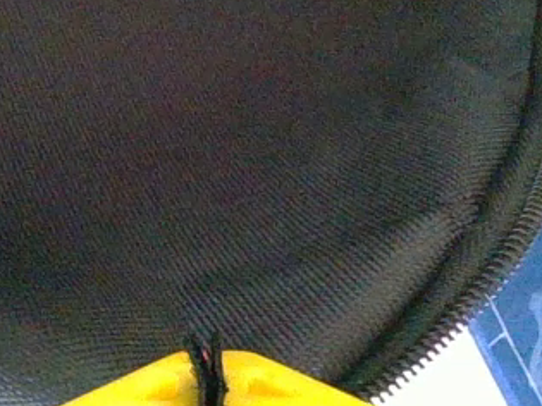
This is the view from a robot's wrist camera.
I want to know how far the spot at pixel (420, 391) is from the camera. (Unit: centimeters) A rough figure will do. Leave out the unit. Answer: 28
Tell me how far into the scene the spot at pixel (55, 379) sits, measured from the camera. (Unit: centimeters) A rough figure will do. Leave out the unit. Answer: 13
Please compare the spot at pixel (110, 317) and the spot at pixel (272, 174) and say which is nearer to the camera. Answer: spot at pixel (110, 317)
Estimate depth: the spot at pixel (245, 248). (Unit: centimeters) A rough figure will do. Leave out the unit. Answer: 15
